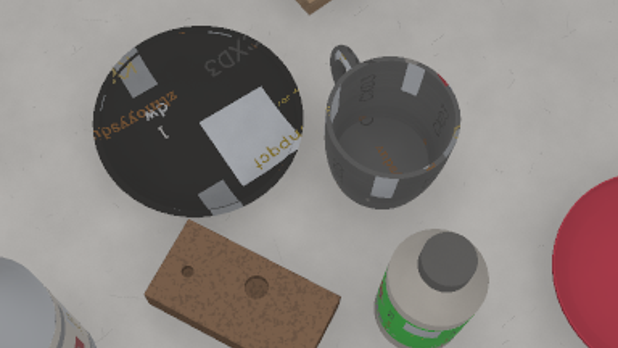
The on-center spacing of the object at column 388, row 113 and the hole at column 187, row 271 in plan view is 153 mm.
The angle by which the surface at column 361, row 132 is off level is 1 degree.
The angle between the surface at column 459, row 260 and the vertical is 90 degrees.
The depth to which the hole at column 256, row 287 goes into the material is 7 mm.
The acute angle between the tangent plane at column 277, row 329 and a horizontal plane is 0 degrees.
